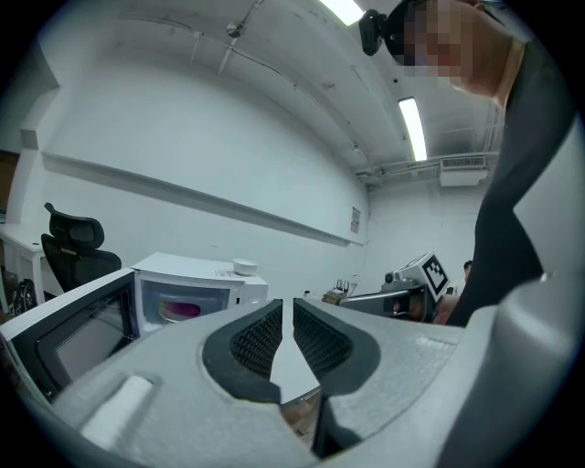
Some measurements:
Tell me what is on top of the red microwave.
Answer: The microwave is white, not red; a small white round object is on top.
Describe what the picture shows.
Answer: A fisheye view past a gripper's dark textured fingers shows a white room with an open microwave, an office chair, and a person in a dark top with a blurred face leaning in on the right.
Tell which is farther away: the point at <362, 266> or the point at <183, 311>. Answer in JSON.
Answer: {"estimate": "point at <362, 266>"}
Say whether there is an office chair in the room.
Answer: Yes, on the left.
